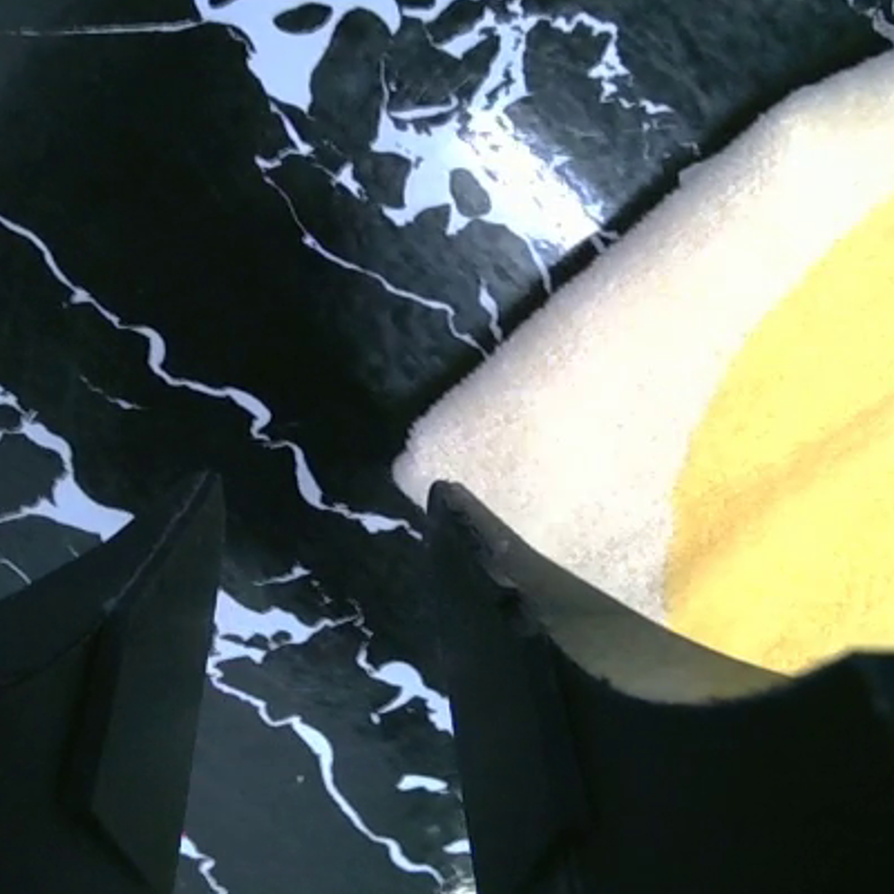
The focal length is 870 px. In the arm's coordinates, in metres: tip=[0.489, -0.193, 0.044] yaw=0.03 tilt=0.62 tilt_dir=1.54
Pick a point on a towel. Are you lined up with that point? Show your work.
Towel: at (767, 425)
Going straight down, the gripper lands at: (320, 451)
Error right in the image: about 0.089 m
Error up in the image: about 0.007 m
Image right, in the arm's axes = (cos(yaw), sin(yaw)) = (cos(0.03), sin(0.03)) = (1.000, 0.030)
Image up, in the arm's axes = (-sin(yaw), cos(yaw)) = (-0.030, 1.000)
Move = error right * image right + error up * image up = 0.089 * (1.000, 0.030) + 0.007 * (-0.030, 1.000) = (0.089, 0.010) m
New position = tip + move = (0.489, -0.193) + (0.089, 0.010) = (0.578, -0.183) m
Length of the move = sqrt(0.089^2 + 0.010^2) = 0.090 m
Lined up (within 0.02 m)? 0.090 >= 0.02, so no
